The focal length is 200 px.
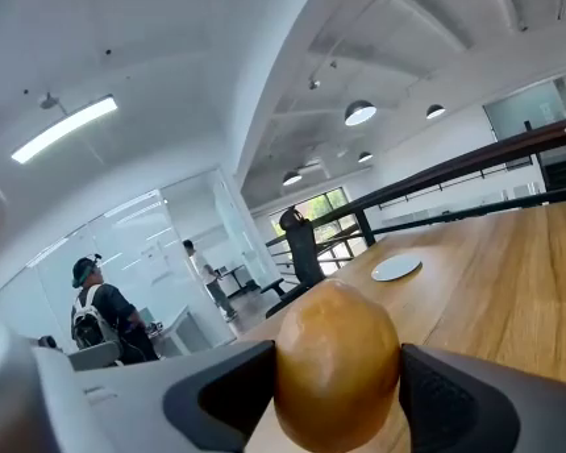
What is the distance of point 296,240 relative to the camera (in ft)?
5.601

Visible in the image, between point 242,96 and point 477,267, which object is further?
point 242,96

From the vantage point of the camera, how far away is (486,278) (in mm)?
248

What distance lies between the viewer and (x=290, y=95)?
3.880 m

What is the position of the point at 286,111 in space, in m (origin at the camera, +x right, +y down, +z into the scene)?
(-0.021, -2.636, 4.357)

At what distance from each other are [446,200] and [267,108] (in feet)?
19.927

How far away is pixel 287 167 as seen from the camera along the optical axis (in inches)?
262.62

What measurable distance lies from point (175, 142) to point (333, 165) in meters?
4.835

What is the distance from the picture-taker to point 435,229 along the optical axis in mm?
633

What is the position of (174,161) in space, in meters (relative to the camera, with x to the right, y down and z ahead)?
(-1.695, -1.004, 3.015)

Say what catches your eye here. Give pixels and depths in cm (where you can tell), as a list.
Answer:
- plate (396, 267): 50.9 cm
- person (105, 307)

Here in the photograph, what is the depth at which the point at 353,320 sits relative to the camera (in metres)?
0.079

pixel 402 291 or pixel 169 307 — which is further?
pixel 169 307

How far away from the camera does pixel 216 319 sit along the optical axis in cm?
275.8

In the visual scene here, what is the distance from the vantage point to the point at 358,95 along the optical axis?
446.1 centimetres

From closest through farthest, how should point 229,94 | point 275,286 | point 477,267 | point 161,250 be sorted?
point 477,267 → point 275,286 → point 229,94 → point 161,250

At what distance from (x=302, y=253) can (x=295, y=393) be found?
5.221 feet

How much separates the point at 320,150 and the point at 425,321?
22.301 ft
